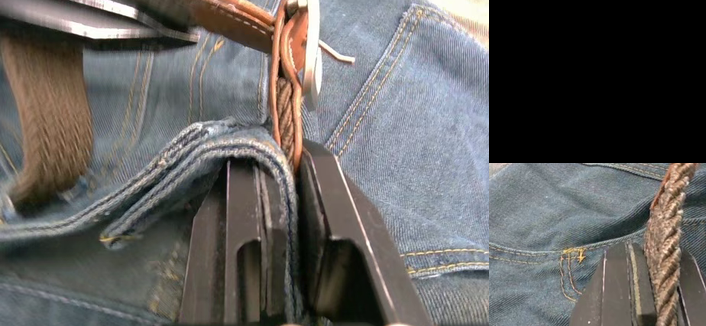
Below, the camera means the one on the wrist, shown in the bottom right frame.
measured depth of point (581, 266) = 6.5in
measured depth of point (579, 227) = 7.4in
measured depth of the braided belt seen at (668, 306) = 2.4in
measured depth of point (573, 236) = 7.3in
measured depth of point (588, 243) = 6.9in
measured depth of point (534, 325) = 6.3in
